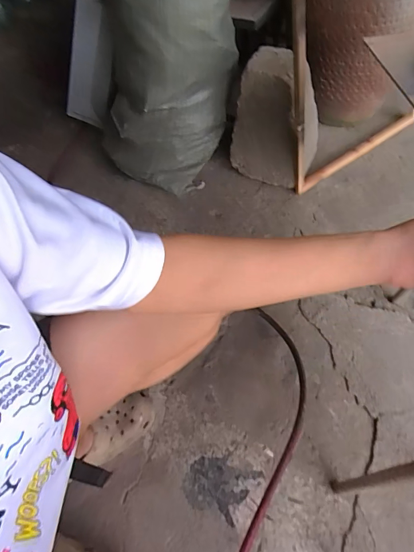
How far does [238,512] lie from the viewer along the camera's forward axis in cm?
68.2

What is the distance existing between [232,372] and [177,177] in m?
0.554

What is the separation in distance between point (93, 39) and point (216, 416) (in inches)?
37.83

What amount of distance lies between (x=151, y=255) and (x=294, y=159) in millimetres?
671

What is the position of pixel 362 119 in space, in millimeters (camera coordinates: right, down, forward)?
(470, -471, 1041)

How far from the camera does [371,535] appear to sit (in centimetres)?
64.5

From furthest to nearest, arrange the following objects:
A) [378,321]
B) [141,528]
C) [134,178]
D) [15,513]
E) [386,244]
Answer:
[134,178], [378,321], [141,528], [15,513], [386,244]

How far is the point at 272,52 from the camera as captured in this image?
0.821 m

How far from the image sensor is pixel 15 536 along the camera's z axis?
1.304 feet

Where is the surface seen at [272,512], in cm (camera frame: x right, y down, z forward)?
(11.2, 38.2, 67.4)

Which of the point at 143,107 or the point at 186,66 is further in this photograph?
the point at 143,107

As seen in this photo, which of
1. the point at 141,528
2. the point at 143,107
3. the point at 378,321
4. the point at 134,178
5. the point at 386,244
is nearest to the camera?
the point at 386,244

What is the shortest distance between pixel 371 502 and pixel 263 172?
745 millimetres

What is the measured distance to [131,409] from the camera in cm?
75.0

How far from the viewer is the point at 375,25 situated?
0.741 metres

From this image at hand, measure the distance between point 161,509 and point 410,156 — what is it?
102.6 cm

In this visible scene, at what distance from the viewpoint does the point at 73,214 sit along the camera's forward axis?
325mm

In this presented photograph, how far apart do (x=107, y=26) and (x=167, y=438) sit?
916 mm

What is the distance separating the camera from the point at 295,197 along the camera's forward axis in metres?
0.962

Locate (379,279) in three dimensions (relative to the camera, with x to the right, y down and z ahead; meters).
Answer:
(0.174, 0.001, 0.368)

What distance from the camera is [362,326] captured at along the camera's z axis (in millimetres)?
789

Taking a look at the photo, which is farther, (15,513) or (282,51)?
(282,51)
